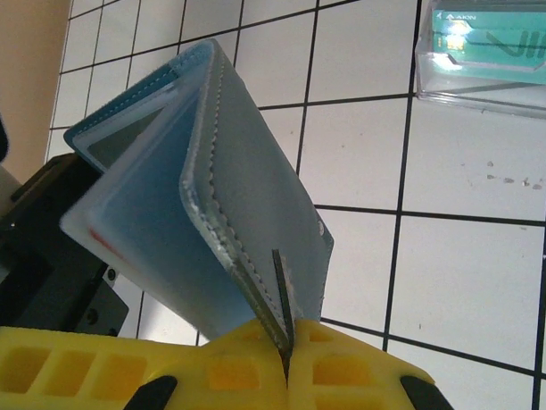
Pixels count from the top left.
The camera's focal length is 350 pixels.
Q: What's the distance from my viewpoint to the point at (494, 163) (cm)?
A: 25.6 cm
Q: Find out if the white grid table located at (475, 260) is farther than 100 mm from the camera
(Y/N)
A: Y
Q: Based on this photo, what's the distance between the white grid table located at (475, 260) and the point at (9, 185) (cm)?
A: 28.4 cm
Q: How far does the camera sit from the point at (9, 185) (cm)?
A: 14.5 cm
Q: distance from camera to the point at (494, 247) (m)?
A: 0.249 m
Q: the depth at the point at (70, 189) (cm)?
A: 14.5 cm
